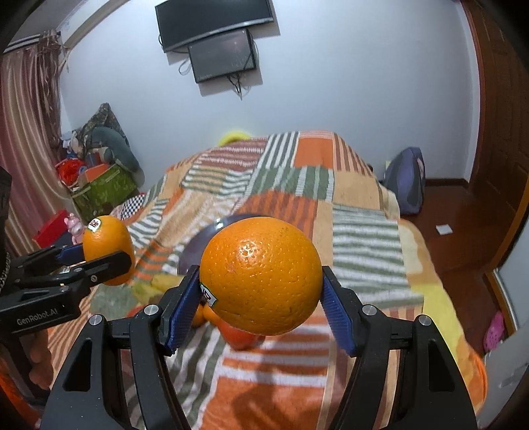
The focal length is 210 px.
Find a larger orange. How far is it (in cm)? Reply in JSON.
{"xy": [261, 275], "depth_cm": 8.3}
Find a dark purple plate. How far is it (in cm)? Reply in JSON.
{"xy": [191, 254], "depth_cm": 35.6}
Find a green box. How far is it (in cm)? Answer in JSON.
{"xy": [111, 189], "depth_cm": 127.4}
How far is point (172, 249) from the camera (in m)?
0.388
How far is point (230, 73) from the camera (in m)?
0.994
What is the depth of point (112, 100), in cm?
112.9
